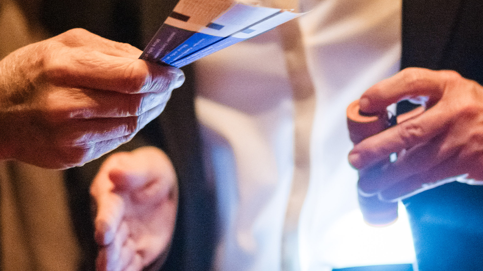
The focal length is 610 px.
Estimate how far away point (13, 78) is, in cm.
51.1
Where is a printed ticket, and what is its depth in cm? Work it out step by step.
Position in the image: (208, 26)
Edges: (139, 57), (302, 13)
Apparent size = √((302 - 139)² + (57 - 13)²) = 169 px
True size ≈ 11.5 cm
Distance = focal length · true size / apparent size = 610 · 11.5 / 169 = 41.5 cm
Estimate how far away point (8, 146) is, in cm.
53.2
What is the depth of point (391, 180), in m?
0.59
